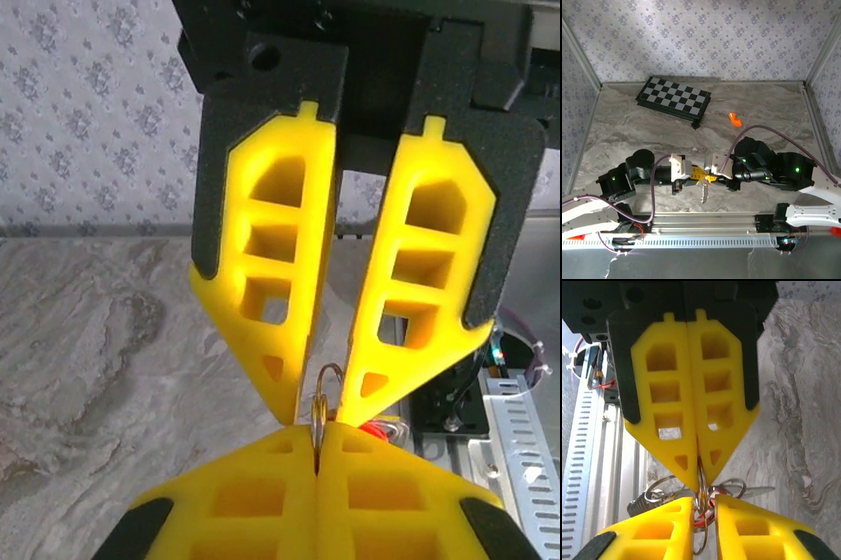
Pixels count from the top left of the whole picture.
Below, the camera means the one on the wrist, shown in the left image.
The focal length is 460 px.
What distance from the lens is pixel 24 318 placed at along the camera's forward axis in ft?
2.033

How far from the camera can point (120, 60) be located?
0.665 meters

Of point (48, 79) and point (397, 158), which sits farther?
point (48, 79)

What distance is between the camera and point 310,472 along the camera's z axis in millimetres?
70

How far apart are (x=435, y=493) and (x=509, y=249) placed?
0.156 feet

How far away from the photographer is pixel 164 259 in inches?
27.41

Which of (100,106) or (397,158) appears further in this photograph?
(100,106)

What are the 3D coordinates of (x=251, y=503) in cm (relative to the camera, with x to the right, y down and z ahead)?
(-0.5, 3.6, 7.3)

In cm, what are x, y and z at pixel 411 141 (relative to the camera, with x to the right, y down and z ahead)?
(2.5, -2.6, 8.5)

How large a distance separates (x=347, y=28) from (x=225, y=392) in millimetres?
435

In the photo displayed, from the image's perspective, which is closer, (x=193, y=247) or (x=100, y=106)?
(x=193, y=247)

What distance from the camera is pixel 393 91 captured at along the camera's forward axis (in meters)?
0.104

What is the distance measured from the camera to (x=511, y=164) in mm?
83

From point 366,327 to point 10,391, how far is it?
21.45 inches

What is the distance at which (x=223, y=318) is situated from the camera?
0.096 m

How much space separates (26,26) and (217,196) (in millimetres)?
740

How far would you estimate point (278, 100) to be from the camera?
9.0cm
